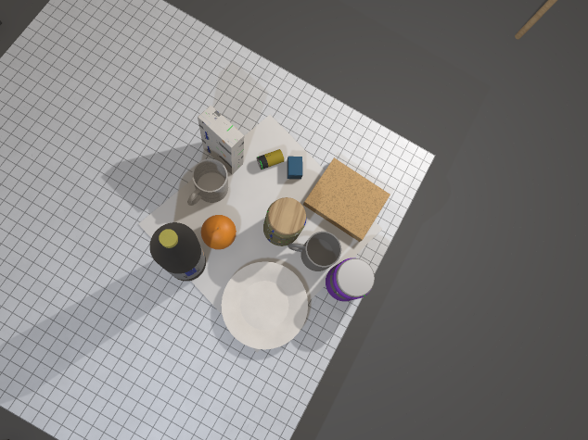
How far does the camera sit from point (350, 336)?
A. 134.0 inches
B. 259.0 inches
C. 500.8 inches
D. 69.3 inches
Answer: D.
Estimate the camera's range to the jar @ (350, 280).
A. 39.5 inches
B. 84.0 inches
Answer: A.
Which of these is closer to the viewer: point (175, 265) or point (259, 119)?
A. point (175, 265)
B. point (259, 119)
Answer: A.
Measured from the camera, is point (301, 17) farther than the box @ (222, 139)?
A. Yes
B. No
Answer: A.
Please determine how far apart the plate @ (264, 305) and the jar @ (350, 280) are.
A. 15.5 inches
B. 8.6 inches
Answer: B.
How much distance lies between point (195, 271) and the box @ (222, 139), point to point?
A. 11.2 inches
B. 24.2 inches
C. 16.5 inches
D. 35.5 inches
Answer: A.
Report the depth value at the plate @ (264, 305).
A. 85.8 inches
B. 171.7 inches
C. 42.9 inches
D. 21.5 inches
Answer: C.
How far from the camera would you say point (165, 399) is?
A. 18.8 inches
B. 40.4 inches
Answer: B.
